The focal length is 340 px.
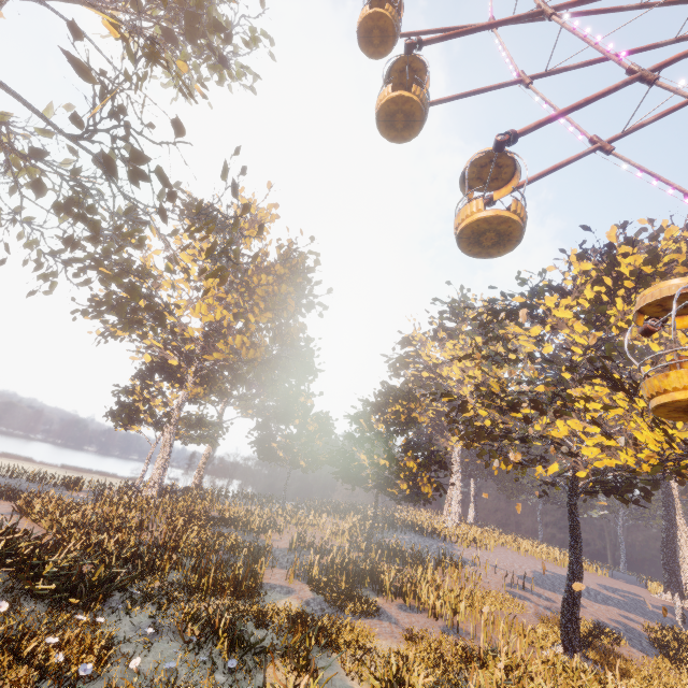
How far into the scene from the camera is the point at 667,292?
7.04 metres

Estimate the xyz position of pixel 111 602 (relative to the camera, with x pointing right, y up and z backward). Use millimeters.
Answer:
(-7247, -8050, -10711)

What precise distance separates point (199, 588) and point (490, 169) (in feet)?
58.2

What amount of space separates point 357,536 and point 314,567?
1075 cm

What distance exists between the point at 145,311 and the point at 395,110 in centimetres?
2208

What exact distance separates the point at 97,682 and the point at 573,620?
700 inches

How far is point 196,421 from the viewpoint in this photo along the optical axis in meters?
34.2

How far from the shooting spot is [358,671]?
33.1ft

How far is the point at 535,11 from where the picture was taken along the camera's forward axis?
36.6 feet

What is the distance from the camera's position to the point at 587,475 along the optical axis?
20547mm

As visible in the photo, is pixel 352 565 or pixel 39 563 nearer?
pixel 39 563

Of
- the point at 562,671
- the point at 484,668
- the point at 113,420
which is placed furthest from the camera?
the point at 113,420

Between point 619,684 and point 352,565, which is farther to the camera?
point 352,565

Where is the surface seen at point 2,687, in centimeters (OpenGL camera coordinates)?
(-652, -656, -657)

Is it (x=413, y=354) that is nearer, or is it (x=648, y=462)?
(x=648, y=462)

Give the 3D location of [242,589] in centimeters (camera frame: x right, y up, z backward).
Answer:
(-433, -1046, -1465)

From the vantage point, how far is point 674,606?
2827cm

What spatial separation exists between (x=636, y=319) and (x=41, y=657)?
15767 millimetres

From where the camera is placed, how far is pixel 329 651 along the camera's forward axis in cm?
1130

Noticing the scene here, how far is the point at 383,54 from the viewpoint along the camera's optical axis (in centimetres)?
1418

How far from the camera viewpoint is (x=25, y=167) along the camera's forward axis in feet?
61.6

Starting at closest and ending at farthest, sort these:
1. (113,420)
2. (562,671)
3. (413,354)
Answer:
(562,671) → (113,420) → (413,354)

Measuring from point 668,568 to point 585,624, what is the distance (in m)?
22.0
